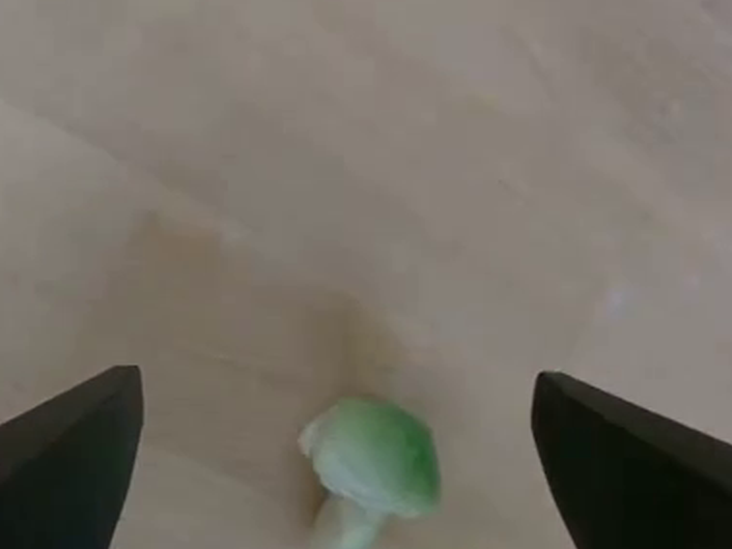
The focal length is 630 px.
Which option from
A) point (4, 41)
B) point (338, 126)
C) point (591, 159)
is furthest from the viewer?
point (591, 159)

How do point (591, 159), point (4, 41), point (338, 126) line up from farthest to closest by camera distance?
point (591, 159) > point (338, 126) > point (4, 41)

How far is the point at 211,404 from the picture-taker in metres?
0.13

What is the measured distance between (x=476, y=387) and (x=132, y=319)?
80 millimetres

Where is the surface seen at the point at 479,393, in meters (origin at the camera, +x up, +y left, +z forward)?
(-0.028, -0.026, 0.151)

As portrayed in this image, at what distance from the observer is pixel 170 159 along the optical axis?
0.396ft

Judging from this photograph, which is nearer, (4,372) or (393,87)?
(4,372)

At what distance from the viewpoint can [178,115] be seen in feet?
0.40

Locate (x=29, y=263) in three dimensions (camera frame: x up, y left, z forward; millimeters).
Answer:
(2, 65, 113)

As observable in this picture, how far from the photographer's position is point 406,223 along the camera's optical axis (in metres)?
0.14

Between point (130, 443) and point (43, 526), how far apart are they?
27 millimetres

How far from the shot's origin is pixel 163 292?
12.3 centimetres

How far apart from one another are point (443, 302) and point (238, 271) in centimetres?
4.8

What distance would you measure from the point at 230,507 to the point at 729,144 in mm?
151

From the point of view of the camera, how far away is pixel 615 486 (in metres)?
0.09

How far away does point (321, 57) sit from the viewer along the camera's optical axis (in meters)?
0.13

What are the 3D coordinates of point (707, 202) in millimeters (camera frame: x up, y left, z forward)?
(18, -85, 169)

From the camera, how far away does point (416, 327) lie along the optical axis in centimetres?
14.4

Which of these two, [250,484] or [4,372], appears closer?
[4,372]

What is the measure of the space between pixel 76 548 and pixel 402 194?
9.4cm

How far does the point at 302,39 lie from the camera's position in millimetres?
128

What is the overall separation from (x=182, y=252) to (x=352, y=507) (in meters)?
0.07

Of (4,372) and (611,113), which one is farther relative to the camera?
(611,113)
